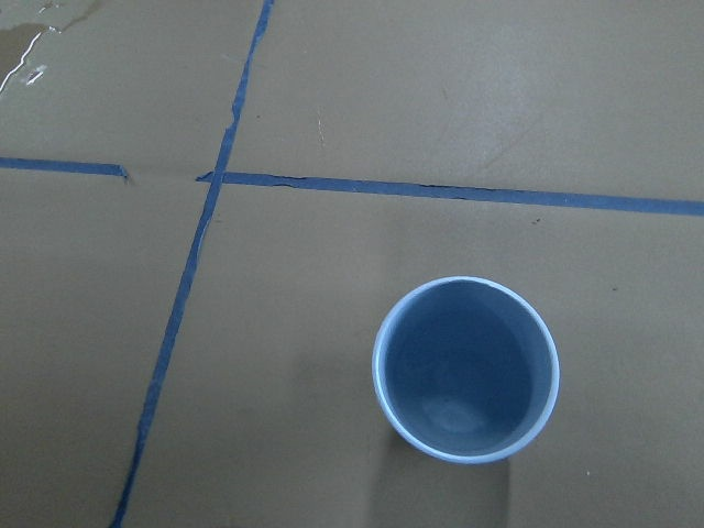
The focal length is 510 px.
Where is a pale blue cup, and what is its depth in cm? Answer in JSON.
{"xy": [465, 367], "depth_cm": 30.6}
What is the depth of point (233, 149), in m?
0.408
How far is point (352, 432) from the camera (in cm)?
31.5
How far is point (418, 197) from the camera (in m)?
0.364
